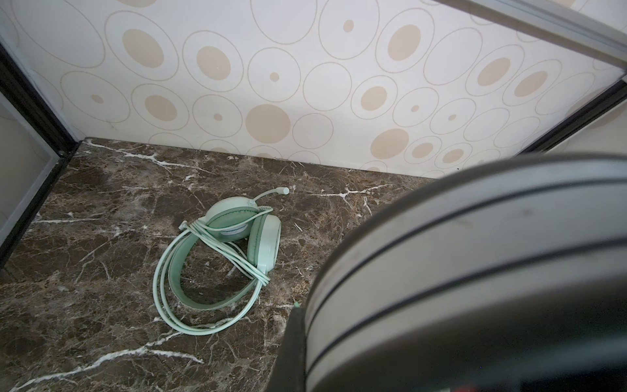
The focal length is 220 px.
The spot at (60,262) from the spot at (329,122), distance?
A. 86.7in B. 22.0in C. 43.7in
Answer:
B
How far is the spot at (197,330) from me, looking through this camera?
A. 125.7in B. 13.7in C. 28.6in D. 60.0in
Answer:
B
Give me the range from the camera to the spot at (60,262).
A. 14.2in B. 7.4in C. 53.1in D. 27.5in
Answer:
A
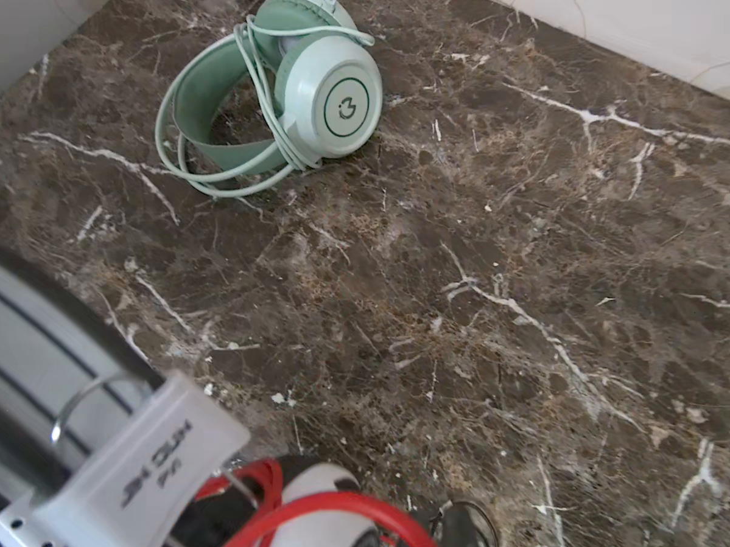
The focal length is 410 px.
The spot at (637,131) from the spot at (430,427), distance?
A. 23.3in B. 8.1in C. 13.8in
Answer:
C
How far is the spot at (276,65) from me, looking through this camera?
A. 17.2in B. 8.7in C. 33.9in D. 4.4in
Answer:
A
Give me the range from the camera to the spot at (199,260).
A. 17.1in B. 33.4in
Answer:
A
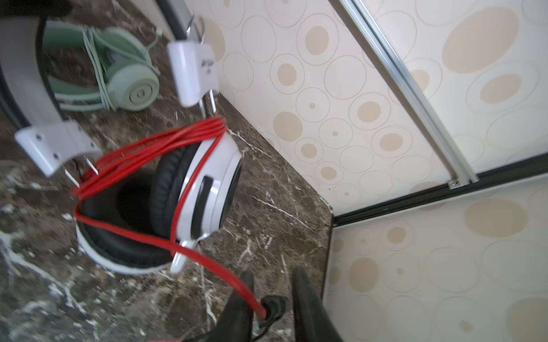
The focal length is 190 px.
The spot at (146,85) from the spot at (58,58), distance?
A. 3.4in B. 6.9in
Answer:
B
How far is the spot at (58,58) from me, looking through this camera?
A. 5.1in B. 8.9in C. 15.4in
Answer:
C
Give me the range from the camera to the spot at (205,81).
A. 7.6in B. 10.9in C. 5.3in D. 3.6in
Answer:
C
